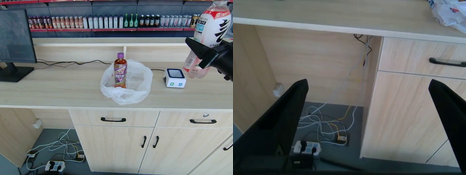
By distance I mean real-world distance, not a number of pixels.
The segment joining the spot at pixel x=238, y=99 and the spot at pixel x=338, y=126 has a length of 27.2 in.
Along the camera's viewing axis, the spot at pixel x=326, y=26 is 18.8 in out.
The spot at pixel x=338, y=126 sits 50.8 in from the camera.
From the lens, the spot at pixel x=313, y=23 is about 19.1 in away.
The straight-line distance between the spot at pixel x=330, y=127 and the spot at pixel x=313, y=23 is 37.5 in.
The spot at pixel x=238, y=99 has a depth from the camera of 39.0 in.
